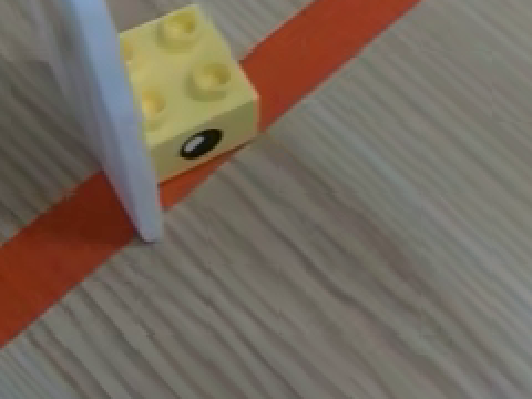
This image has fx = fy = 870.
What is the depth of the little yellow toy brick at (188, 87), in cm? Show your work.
Physical span ≈ 3.5 cm
Edges: (161, 18), (215, 156)
Span in pixels = √((215 - 161)² + (156 - 18)²) = 148 px
Distance = focal length · physical span / span in pixels = 870 · 3.5 / 148 = 20.6 cm
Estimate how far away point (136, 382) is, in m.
0.189
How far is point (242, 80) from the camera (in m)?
0.199
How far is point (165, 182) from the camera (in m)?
0.210
